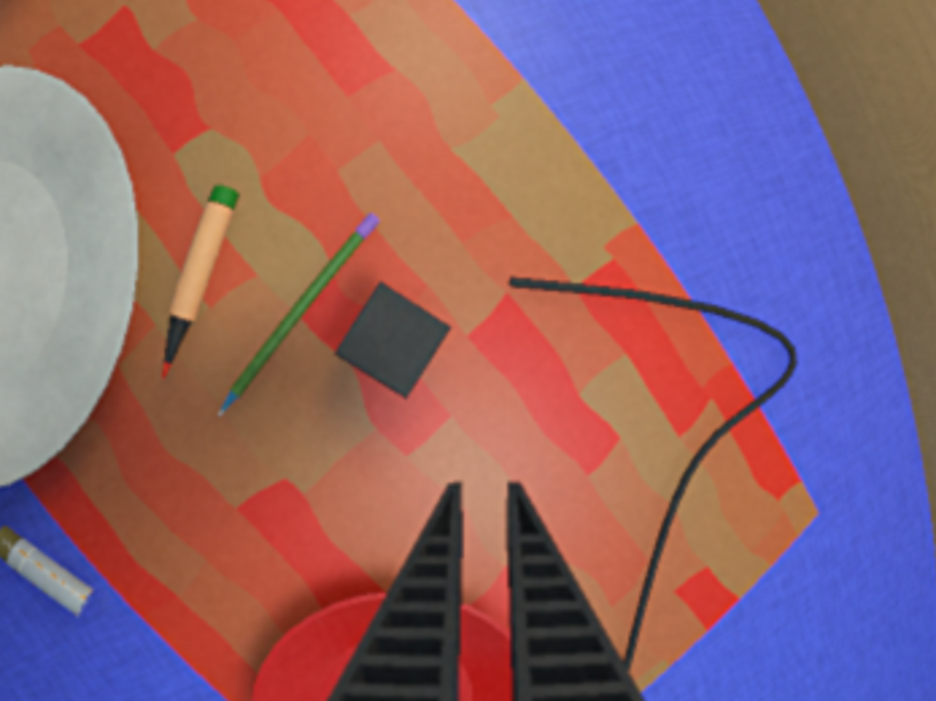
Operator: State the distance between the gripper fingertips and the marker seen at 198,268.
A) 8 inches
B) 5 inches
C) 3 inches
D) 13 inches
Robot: A)
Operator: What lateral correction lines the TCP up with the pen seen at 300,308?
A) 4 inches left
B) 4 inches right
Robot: A)
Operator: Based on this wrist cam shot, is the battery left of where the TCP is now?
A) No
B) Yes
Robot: B)
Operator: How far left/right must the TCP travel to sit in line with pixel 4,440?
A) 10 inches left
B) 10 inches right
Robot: A)
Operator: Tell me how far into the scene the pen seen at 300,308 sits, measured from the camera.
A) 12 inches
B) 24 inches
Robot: A)
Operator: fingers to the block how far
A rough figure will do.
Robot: 5 inches.
